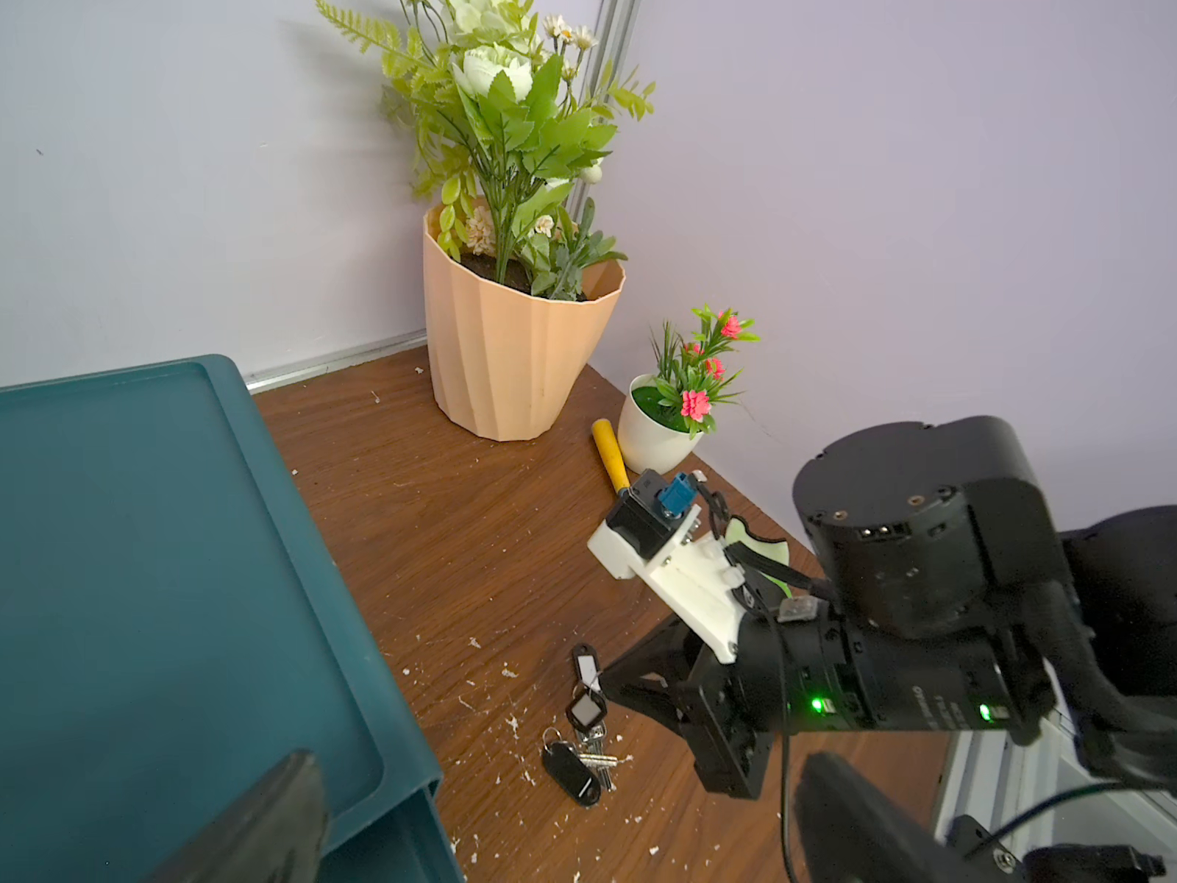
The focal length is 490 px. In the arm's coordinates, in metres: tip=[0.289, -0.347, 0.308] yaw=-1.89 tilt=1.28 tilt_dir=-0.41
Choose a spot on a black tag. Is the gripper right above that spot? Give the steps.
Black tag: pixel (563, 764)
Spot straight below the gripper: (493, 845)
Offset right in the image ≈ 0.085 m
Offset up in the image ≈ 0.091 m
Image right, in the arm's axes = (cos(yaw), sin(yaw)) = (cos(-1.89), sin(-1.89)) = (-0.314, -0.949)
Image up, in the arm's axes = (-sin(yaw), cos(yaw)) = (0.949, -0.314)
Move = offset right × image right + offset up × image up = 0.085 × (-0.314, -0.949) + 0.091 × (0.949, -0.314) = (0.060, -0.109) m
Goal = tip + move = (0.289, -0.347) + (0.060, -0.109) = (0.349, -0.456) m
Distance to move = √(0.060² + (-0.109)²) = 0.124 m
Lined up (within 0.02 m)? 0.124 ≥ 0.02, so no
